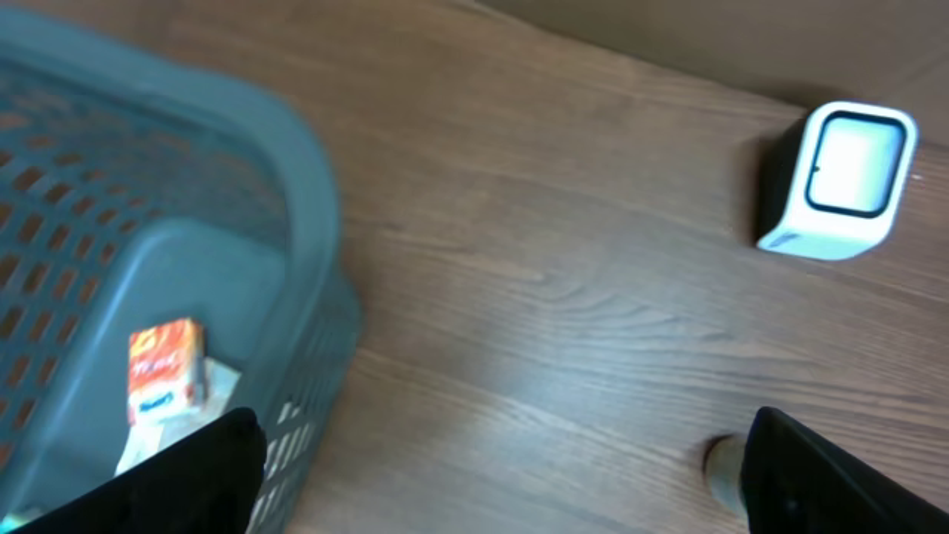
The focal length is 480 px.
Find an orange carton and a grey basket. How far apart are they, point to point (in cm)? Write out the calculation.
Orange carton: at (166, 392), depth ~ 37.7 cm
Grey basket: at (129, 221), depth ~ 41.8 cm
Offset across the image ~ 15.1 cm
Depth offset = 41.8 - 37.7 = 4.1 cm
Distance = sqrt(offset across the image**2 + depth offset**2) = sqrt(15.1**2 + 4.1**2) = 15.6 cm
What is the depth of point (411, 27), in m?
0.52
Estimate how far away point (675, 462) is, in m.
0.43
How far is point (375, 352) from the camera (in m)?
0.45
